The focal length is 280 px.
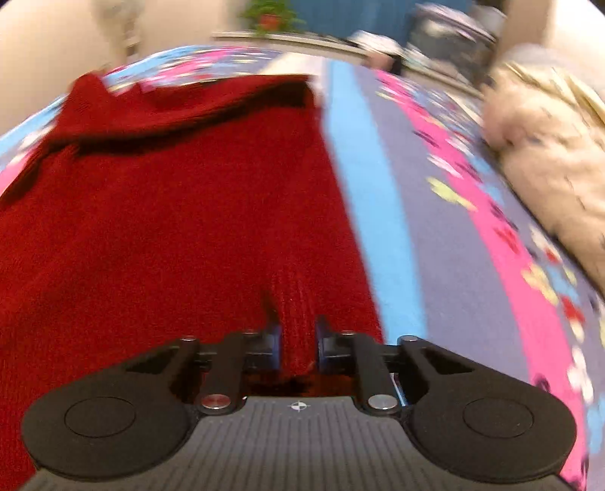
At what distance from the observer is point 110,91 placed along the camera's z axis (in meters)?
0.29

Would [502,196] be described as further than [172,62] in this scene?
No

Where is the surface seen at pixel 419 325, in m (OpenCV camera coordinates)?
(0.093, 0.055, 0.201)

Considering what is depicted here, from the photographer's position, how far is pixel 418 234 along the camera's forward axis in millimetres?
283

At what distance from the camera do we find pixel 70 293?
133mm

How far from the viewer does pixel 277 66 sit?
0.81m

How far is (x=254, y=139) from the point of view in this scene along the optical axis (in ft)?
1.00

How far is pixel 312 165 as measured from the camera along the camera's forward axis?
10.89 inches

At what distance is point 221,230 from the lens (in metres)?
0.20

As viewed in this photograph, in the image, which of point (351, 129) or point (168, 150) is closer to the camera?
point (168, 150)

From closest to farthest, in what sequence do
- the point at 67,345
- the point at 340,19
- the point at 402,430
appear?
the point at 402,430 → the point at 67,345 → the point at 340,19

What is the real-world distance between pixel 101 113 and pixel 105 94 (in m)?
0.04

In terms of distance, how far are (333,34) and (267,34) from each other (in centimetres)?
72.7

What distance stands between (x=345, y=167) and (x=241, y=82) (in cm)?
19.8

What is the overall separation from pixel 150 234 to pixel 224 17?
6.680ft

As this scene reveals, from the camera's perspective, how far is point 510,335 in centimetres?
20.5

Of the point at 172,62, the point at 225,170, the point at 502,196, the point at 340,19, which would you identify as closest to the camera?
the point at 225,170

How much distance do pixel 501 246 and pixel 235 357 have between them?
0.37m

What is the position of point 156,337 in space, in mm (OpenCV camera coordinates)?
(-77, 45, 135)

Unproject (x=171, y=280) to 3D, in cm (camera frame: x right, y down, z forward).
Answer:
(-7.8, 1.6, 16.1)

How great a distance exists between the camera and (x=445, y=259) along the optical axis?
261mm

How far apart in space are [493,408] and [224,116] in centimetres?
37.7

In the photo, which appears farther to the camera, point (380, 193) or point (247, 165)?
point (380, 193)
